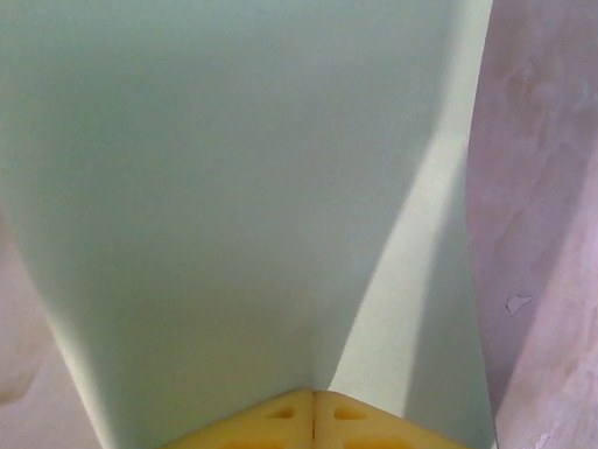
distance from camera to the spot at pixel 160,42 (cm)?
6.7 cm.
distance from camera to the spot at pixel 536,156 (cm)?
14.0 cm.
distance from camera to the spot at pixel 204,54 (cm)?
7.1 cm.
distance from camera to the spot at pixel 515,172 (cm)?
13.3 cm.
